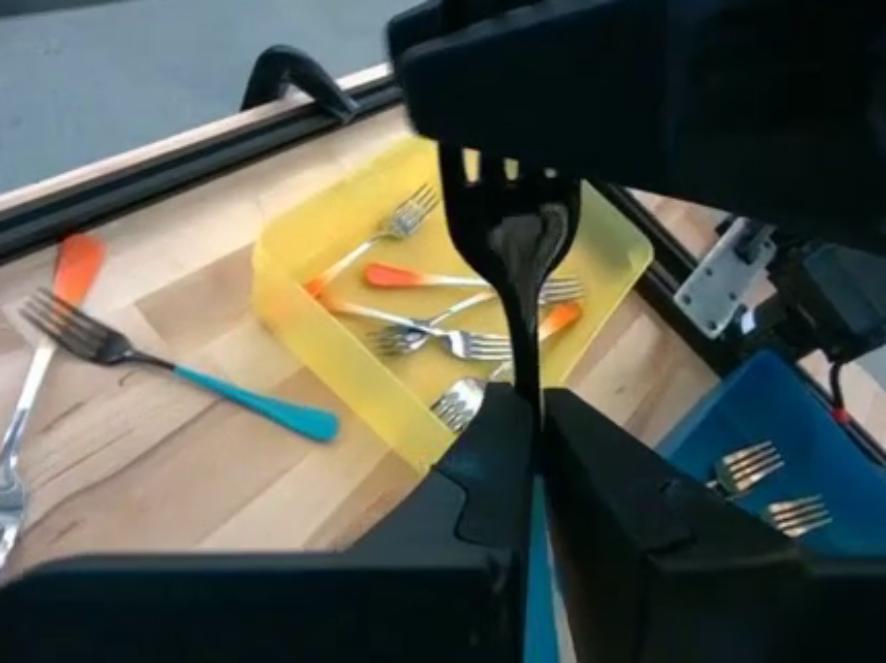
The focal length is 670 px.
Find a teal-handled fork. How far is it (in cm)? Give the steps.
Pixel: (100, 343)
Endpoints: (25, 307), (330, 439)
Apparent size = √((330 - 25)² + (439 - 307)²) = 332 px
Physical size ≈ 17.6 cm
Depth = focal length · physical size / apparent size = 670 · 17.6 / 332 = 35.5 cm
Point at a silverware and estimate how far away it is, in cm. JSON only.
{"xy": [802, 515], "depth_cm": 51.2}
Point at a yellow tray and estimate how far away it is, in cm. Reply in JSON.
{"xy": [389, 387], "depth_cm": 36.6}
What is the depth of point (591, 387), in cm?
50.2
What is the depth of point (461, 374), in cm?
45.0
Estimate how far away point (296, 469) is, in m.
0.371
